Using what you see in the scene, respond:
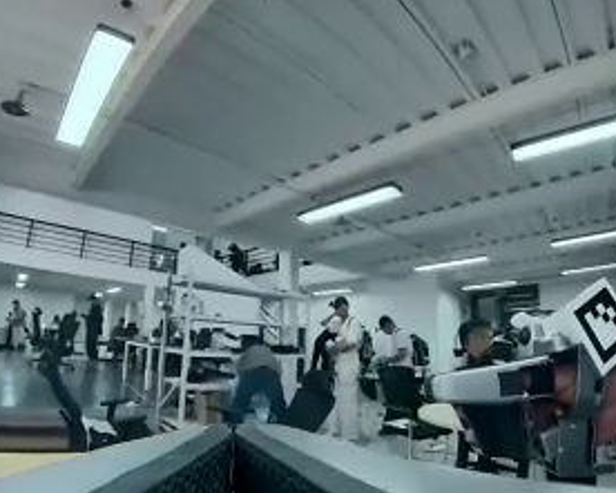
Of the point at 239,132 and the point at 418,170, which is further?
the point at 418,170

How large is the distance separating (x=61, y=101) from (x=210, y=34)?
4.270 feet

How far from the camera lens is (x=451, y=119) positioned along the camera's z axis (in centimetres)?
244.4

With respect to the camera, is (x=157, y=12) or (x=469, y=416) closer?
(x=469, y=416)

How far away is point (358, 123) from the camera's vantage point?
2.610m

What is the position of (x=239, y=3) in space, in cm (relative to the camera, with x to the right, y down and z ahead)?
(-28.8, -126.1, 152.5)

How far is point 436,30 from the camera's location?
68.82 inches

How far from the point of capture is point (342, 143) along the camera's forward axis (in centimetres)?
287.4

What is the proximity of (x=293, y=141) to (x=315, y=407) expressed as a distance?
2050mm

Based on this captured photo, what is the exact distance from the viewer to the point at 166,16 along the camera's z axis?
1.458m

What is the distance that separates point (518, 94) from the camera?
2133mm

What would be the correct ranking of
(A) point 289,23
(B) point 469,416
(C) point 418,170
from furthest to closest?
(C) point 418,170 → (A) point 289,23 → (B) point 469,416

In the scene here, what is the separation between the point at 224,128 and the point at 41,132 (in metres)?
1.635

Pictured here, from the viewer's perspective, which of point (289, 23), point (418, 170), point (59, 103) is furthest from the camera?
point (418, 170)

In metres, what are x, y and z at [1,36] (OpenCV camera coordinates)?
(-1.725, -1.328, 1.309)

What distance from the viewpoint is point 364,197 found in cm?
312.1

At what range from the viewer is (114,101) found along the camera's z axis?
1907 mm

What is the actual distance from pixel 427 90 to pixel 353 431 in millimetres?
3202

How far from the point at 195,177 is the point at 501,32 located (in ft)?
9.241

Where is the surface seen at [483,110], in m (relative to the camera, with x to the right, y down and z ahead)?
(1.257, -0.946, 2.298)

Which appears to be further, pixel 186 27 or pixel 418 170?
pixel 418 170

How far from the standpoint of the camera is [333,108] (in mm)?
2425

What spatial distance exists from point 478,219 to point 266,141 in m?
2.816
